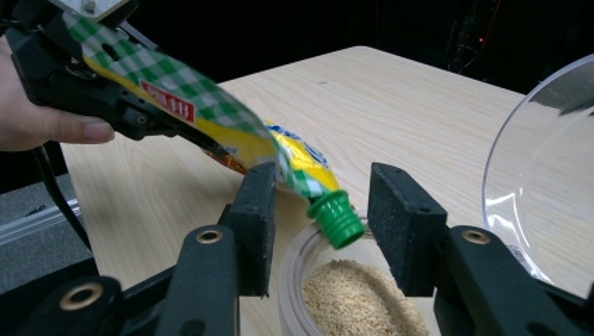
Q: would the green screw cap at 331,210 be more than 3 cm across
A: No.
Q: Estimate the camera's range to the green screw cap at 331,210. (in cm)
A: 14 cm.
